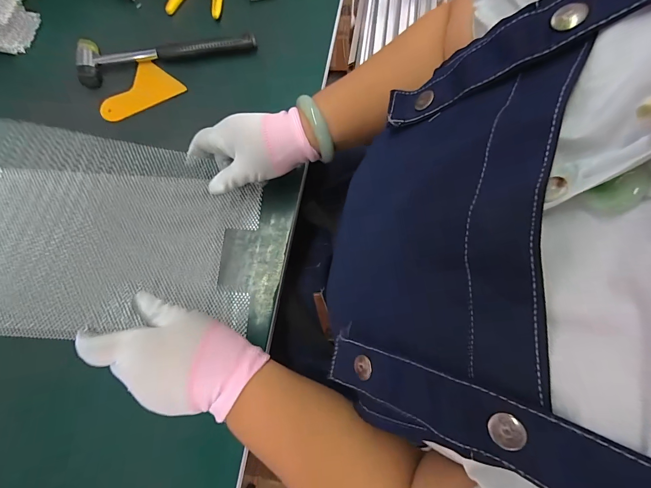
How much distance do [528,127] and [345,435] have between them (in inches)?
9.68

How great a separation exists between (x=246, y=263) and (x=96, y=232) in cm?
15.8

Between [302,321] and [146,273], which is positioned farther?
[302,321]

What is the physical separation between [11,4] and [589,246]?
681 mm

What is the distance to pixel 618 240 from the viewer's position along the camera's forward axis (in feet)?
0.41

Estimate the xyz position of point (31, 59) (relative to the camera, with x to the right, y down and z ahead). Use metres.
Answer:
(-0.417, -0.261, 0.453)

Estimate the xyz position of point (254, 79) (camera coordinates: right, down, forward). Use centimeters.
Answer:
(-10.9, -25.3, 49.1)

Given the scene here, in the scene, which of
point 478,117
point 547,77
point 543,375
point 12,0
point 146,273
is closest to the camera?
point 543,375

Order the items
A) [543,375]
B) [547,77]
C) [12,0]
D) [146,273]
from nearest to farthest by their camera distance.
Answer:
[543,375]
[547,77]
[146,273]
[12,0]

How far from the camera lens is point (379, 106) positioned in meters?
0.32

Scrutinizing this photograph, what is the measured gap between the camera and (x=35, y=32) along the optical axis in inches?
17.75

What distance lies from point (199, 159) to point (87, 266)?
162mm

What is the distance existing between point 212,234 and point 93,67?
0.28 meters

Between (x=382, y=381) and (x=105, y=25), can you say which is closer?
(x=382, y=381)

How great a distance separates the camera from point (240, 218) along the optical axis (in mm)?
384

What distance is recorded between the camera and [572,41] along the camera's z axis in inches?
5.91

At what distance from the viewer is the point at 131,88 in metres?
0.43

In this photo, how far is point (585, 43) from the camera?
0.484 ft

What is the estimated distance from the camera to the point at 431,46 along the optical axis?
30.4 centimetres

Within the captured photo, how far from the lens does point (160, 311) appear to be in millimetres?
278

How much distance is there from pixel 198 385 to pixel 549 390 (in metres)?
0.23

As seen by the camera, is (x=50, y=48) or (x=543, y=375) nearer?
(x=543, y=375)

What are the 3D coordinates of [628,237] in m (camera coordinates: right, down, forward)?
(0.116, -0.003, 0.123)
